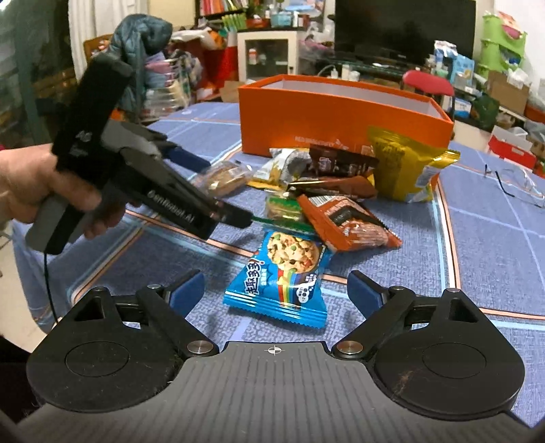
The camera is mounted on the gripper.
Seen from the camera, the blue cloth seen at (494, 245) lies at a depth of 22 cm.
For the blue cookie packet seen at (281, 278) versus the yellow bag seen at (405, 164), closer to the camera is the blue cookie packet.
Of the spot at (460, 37) and the orange box seen at (341, 119), the camera is farther from the spot at (460, 37).
